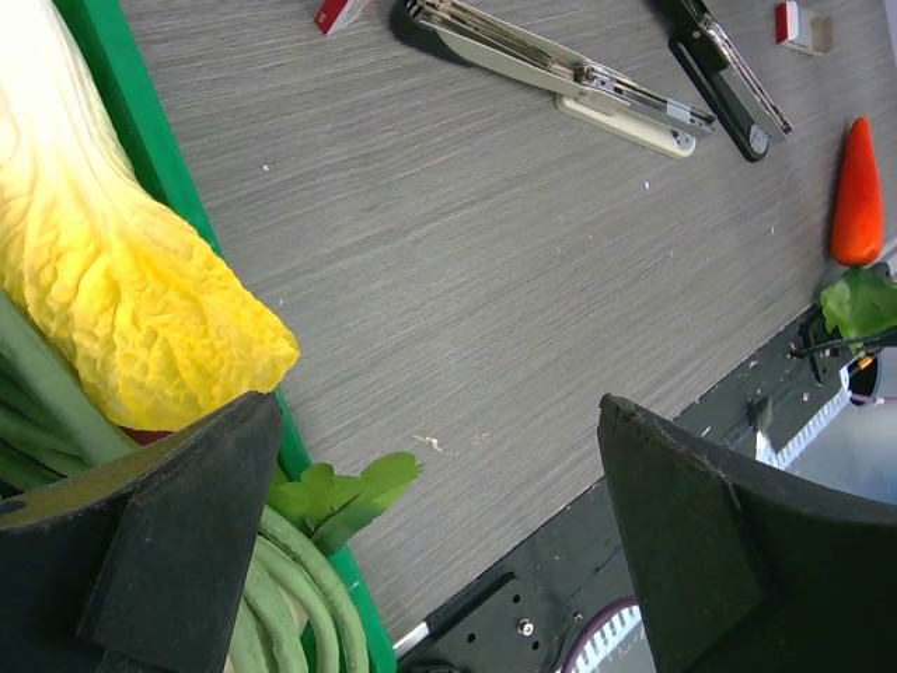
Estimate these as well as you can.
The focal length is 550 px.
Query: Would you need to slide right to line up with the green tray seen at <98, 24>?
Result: nope
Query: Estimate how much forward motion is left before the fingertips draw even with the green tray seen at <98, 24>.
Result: 14.3 centimeters
